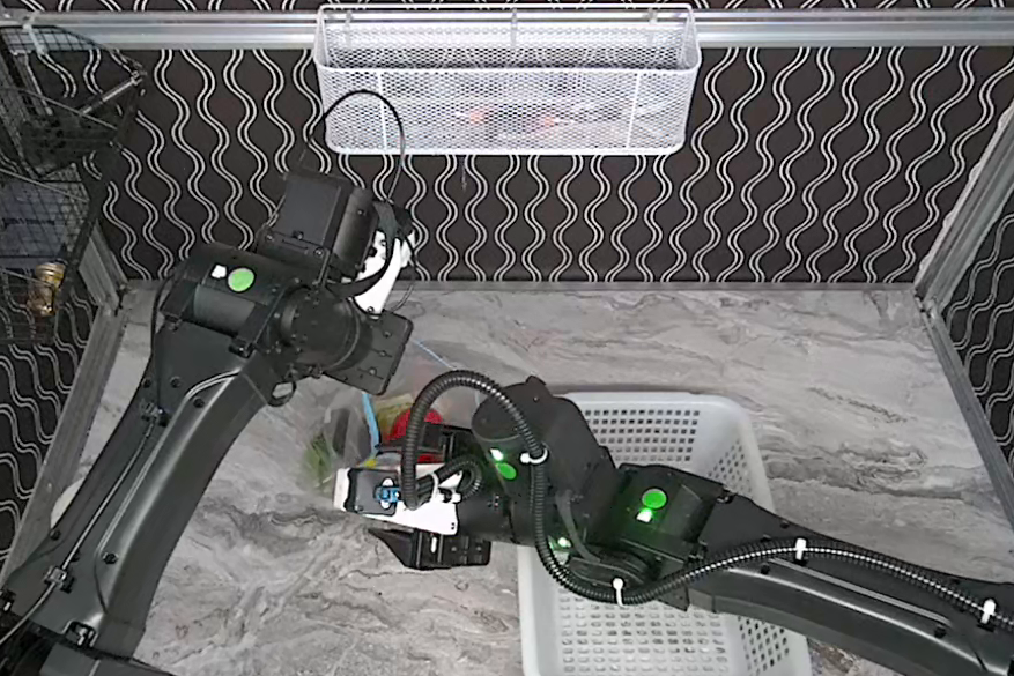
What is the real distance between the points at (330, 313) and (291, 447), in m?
0.54
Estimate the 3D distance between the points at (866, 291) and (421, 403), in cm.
93.5
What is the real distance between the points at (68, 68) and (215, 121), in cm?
17.1
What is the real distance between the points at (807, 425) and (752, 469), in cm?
20.1
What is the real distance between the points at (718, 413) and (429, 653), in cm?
41.4
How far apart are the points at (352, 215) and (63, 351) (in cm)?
74.8
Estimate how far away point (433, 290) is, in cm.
124.1
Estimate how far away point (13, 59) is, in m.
0.95
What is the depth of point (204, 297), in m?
0.51
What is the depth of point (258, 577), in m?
0.96
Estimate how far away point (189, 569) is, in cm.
96.0
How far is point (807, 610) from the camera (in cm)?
48.6
